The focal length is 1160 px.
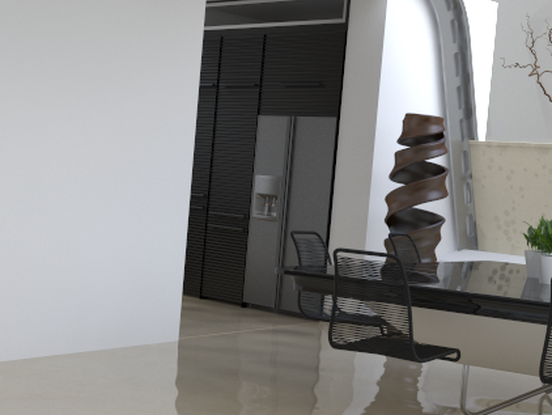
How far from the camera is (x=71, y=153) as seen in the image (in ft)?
23.5

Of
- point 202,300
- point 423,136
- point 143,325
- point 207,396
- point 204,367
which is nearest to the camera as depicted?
point 207,396

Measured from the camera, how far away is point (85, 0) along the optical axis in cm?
718

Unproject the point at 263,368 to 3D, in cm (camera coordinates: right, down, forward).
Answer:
(-8, 103, 735)

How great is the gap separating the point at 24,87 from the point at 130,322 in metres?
1.85

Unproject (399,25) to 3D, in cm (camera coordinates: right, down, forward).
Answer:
(105, -154, 990)

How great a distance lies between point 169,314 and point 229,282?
2860 millimetres

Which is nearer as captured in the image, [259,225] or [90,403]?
[90,403]

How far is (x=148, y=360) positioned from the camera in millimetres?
7284

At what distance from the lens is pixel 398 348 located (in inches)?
201

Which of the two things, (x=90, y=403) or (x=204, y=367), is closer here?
(x=90, y=403)

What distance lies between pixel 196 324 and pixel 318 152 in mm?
1959

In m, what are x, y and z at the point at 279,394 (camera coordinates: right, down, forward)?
(0.02, 1.05, 6.47)

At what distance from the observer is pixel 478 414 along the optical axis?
6225 mm

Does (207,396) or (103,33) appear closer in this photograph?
(207,396)

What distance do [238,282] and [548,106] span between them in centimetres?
325

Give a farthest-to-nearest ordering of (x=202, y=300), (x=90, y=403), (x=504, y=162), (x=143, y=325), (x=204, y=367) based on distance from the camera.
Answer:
(x=202, y=300) > (x=504, y=162) > (x=143, y=325) > (x=204, y=367) > (x=90, y=403)

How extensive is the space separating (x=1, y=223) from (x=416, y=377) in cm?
281

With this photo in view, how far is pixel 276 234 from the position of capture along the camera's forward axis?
10567 mm

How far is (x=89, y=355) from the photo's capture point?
23.9 feet

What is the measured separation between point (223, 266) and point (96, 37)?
417 cm

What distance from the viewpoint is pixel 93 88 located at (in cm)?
730

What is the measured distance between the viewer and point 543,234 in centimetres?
624
